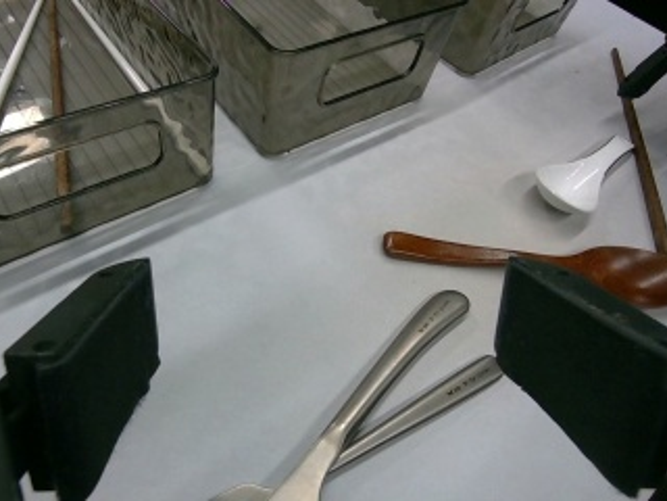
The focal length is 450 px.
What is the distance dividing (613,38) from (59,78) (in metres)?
0.508

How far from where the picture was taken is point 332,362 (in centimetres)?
22.4

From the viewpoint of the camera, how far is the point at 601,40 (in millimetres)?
467

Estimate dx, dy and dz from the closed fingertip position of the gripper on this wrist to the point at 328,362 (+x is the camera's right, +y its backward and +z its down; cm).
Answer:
(-0.2, -10.9, 4.7)

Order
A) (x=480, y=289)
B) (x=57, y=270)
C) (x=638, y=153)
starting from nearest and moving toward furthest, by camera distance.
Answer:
1. (x=57, y=270)
2. (x=480, y=289)
3. (x=638, y=153)

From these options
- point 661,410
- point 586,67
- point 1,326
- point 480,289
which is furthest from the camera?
point 586,67

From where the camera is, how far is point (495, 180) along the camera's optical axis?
1.060 feet

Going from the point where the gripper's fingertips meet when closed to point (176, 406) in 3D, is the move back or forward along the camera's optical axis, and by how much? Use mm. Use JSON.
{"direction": "forward", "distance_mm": 82}

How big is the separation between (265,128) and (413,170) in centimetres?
10.5

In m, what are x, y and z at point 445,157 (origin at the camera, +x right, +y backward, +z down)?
(0.078, -0.327, -0.065)

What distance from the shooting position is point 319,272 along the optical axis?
0.251m

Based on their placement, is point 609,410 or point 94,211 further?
point 94,211

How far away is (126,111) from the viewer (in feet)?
0.626

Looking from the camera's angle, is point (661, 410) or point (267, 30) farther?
point (267, 30)

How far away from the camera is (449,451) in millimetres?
212

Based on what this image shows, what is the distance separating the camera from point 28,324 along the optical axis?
0.655ft

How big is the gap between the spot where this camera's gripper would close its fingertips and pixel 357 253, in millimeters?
151

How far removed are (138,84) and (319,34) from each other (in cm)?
16.2

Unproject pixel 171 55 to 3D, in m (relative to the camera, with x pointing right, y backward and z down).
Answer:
(-0.091, -0.246, -0.110)

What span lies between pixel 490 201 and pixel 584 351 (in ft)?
0.802

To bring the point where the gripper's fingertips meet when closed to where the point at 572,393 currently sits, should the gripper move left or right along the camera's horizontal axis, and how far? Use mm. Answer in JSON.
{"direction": "right", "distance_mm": 42}

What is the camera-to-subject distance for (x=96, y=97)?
0.289m

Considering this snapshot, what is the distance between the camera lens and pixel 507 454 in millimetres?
217

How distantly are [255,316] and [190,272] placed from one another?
0.042 meters

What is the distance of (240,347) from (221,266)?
0.048 metres

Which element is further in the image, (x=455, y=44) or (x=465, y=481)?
(x=455, y=44)

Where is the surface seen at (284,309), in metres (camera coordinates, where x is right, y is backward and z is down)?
(-0.026, -0.234, 0.031)
